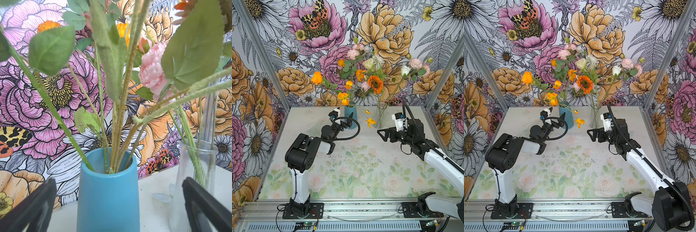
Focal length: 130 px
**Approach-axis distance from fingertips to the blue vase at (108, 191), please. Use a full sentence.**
Along the tool axis, the blue vase at (108, 191) sits beyond the tool tip by 27 millimeters.

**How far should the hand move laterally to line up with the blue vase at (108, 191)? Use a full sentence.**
Measured sideways from the fingers, the position of the blue vase at (108, 191) is 11 millimeters to the left.

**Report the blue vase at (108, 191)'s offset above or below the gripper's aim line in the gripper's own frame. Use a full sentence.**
In the tool frame, the up-or-down offset from the tool line to the blue vase at (108, 191) is 44 millimeters down.

